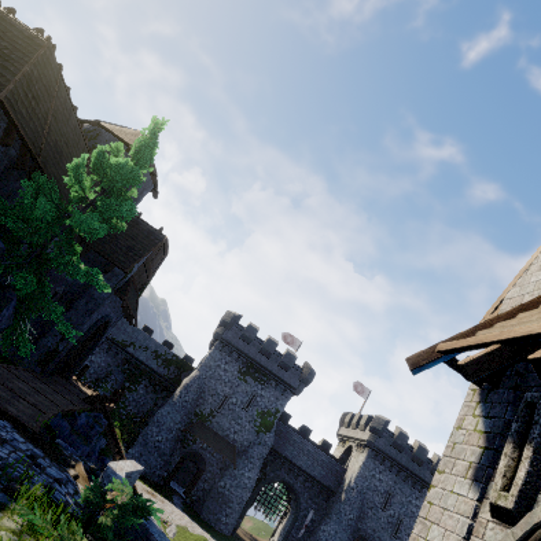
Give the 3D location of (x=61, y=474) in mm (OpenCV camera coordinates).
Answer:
(-4569, 4404, 10470)

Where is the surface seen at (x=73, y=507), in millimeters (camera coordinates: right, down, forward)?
(-3833, 4575, 9401)

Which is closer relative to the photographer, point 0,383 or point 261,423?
point 0,383

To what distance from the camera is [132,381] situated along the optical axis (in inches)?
1930

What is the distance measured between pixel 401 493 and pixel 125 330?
112 feet

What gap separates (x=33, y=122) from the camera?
45.7 feet

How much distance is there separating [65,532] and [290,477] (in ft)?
154

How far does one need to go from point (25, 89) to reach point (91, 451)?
1363cm

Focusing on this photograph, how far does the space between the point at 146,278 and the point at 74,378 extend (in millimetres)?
8599

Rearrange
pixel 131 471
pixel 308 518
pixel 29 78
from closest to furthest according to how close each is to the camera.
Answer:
pixel 131 471
pixel 29 78
pixel 308 518

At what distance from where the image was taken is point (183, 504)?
42784 millimetres

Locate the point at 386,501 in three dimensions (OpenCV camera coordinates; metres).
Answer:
(12.16, 23.63, 47.68)

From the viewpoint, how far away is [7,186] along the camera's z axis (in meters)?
14.8

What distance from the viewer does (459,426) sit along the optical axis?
574 cm

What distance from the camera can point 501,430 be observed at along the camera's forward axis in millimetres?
4977

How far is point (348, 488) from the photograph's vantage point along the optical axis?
4788 cm

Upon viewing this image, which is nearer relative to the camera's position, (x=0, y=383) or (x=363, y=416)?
(x=0, y=383)

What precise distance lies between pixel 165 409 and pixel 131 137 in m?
29.1

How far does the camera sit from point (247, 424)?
47.1m

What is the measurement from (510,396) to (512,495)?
4.09 feet

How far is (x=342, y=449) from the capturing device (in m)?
55.2

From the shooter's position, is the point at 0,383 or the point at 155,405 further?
the point at 155,405

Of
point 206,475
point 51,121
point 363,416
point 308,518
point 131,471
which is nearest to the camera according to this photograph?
point 131,471
